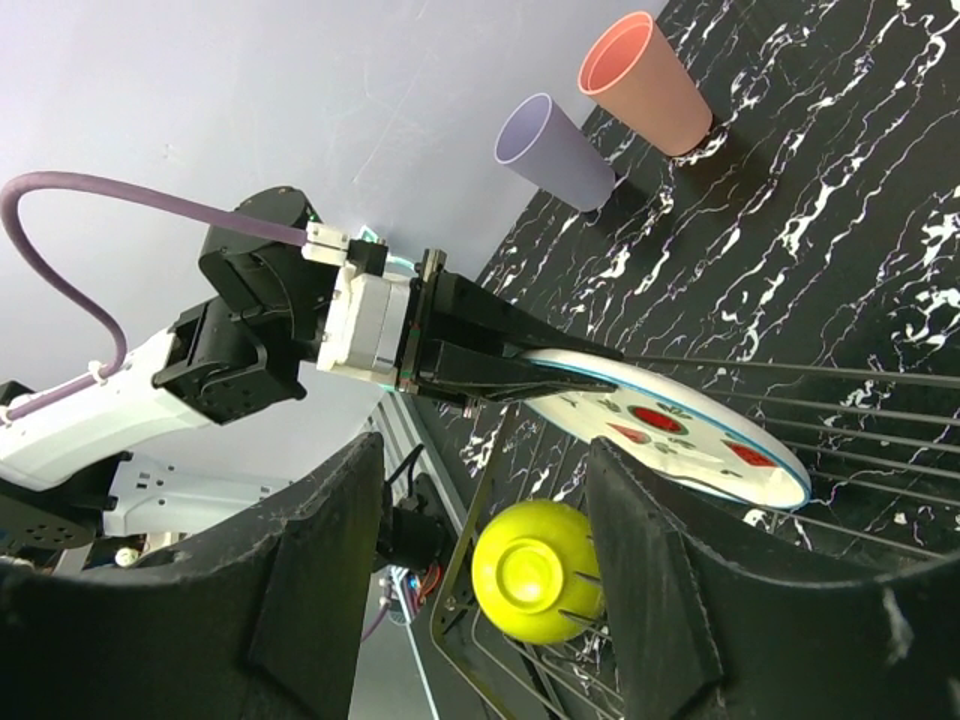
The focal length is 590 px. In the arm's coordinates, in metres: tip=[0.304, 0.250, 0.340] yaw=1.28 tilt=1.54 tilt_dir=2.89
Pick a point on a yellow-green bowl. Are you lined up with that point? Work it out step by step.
Yellow-green bowl: at (531, 554)
Where the gripper would land, going straight down: (904, 638)
Error right in the picture: about -0.189 m
Error up in the picture: about 0.075 m
Picture right, in the arm's axes = (cos(yaw), sin(yaw)) = (cos(1.28), sin(1.28)) = (0.287, 0.958)
Picture up, in the arm's axes = (-sin(yaw), cos(yaw)) = (-0.958, 0.287)
Move = error right * picture right + error up * picture up = -0.189 * (0.287, 0.958) + 0.075 * (-0.958, 0.287) = (-0.126, -0.160) m
New position = tip + move = (0.304, 0.250) + (-0.126, -0.160) = (0.178, 0.090) m
Distance to move = sqrt((-0.126)^2 + (-0.160)^2) = 0.204 m
Lined up (within 0.02 m)? 0.204 >= 0.02, so no
